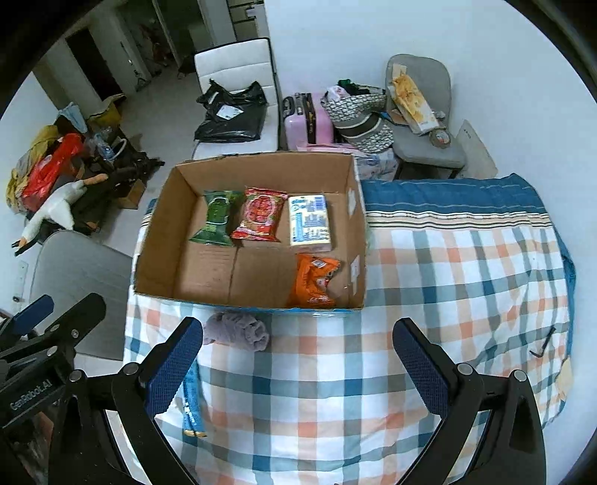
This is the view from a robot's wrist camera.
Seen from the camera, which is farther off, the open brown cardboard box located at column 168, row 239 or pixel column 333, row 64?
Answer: Pixel column 333, row 64
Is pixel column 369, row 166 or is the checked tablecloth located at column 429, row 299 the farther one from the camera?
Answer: Pixel column 369, row 166
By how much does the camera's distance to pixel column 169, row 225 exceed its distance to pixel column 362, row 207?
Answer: About 7.5 cm
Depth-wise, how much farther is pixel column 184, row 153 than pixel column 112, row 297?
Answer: About 100.2 cm
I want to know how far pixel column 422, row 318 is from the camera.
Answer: About 33.5 cm
